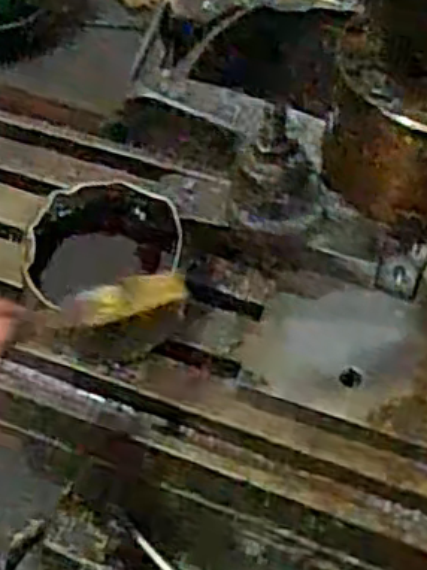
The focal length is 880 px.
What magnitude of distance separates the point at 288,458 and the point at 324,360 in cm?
6.3

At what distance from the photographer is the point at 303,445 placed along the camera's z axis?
1.768 ft

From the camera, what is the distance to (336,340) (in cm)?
55.6

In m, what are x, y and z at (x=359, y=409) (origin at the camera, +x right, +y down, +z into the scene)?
(0.086, 0.074, 0.535)

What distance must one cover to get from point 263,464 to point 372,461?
0.064 metres

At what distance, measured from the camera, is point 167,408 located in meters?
0.546

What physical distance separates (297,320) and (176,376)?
8.7cm

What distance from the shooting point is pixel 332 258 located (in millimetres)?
585

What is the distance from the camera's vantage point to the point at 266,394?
544 mm

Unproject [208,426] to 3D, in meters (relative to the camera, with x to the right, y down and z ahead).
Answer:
(-0.004, 0.086, 0.546)

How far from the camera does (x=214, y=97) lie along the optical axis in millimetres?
706

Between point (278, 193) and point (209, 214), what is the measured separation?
0.074 m

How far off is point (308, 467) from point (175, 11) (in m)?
0.493

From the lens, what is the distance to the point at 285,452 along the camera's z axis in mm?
541

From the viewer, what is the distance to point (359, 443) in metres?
0.532

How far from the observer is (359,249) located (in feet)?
1.889

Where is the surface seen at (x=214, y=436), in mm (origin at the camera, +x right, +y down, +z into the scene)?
(0, 92, 545)
